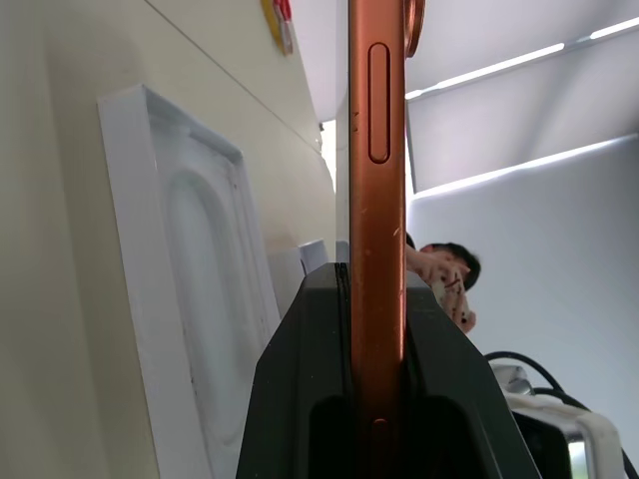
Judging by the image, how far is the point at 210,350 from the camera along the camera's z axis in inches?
7.36

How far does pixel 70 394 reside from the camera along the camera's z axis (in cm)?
11.1

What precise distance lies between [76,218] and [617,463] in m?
0.24

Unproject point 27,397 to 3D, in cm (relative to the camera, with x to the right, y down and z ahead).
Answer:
(-7.5, 4.0, 10.0)

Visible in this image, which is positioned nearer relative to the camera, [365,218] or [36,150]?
[365,218]

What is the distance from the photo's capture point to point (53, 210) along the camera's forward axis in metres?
0.12

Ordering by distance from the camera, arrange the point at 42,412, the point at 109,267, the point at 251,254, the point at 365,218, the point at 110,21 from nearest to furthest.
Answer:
the point at 365,218, the point at 42,412, the point at 109,267, the point at 110,21, the point at 251,254

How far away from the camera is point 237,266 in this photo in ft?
0.78

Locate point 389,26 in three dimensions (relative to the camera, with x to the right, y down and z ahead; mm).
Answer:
(12, -35, 65)

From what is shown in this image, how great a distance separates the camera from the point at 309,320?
0.07 m

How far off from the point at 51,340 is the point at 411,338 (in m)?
0.10

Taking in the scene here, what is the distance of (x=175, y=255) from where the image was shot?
0.18 m

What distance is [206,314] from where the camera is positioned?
0.19 meters

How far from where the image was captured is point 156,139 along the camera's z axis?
18.8 cm

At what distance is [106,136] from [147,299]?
6.7 cm

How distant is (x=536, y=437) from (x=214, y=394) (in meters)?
0.15

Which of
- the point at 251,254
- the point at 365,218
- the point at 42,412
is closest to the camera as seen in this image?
the point at 365,218

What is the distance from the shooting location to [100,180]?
0.15 m

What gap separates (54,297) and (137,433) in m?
0.05

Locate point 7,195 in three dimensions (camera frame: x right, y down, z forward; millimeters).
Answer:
(-87, -13, 108)

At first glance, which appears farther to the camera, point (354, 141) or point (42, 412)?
point (42, 412)

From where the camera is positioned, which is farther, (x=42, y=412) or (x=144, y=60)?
(x=144, y=60)

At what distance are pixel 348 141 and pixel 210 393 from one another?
15.0cm
